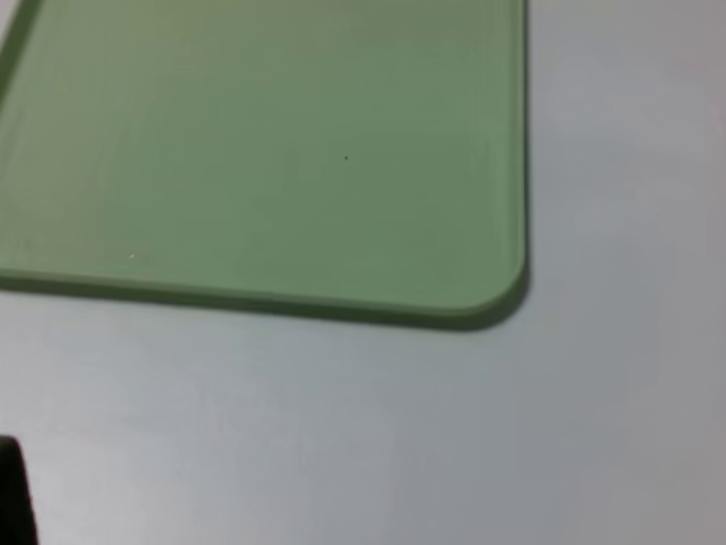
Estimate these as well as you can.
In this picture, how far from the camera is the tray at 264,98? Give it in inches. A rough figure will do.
18 inches
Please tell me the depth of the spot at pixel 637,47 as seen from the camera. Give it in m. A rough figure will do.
0.48 metres
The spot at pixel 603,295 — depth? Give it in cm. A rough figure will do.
40 centimetres
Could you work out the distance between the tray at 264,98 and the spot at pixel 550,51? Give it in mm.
151 millimetres
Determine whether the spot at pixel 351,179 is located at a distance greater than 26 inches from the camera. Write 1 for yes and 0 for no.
0
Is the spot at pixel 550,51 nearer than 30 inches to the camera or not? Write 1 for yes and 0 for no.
1
